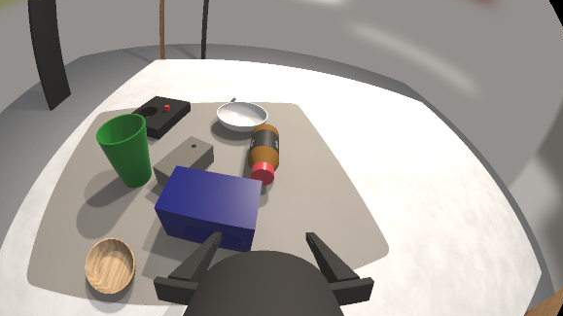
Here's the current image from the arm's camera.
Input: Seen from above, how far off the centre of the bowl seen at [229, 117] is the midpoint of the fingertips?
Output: 25 cm
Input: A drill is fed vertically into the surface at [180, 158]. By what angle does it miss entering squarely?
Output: 0 degrees
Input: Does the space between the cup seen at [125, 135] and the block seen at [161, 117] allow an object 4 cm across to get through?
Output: yes
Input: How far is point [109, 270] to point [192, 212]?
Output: 12 cm
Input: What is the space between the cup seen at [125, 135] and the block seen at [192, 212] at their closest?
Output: 5 cm
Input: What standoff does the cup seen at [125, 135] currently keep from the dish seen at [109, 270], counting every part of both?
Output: 8 cm
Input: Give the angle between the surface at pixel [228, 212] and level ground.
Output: 0 degrees
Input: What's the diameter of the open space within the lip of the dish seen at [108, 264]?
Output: 6 cm
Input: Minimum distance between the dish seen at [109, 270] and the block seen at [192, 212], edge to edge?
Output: 4 cm
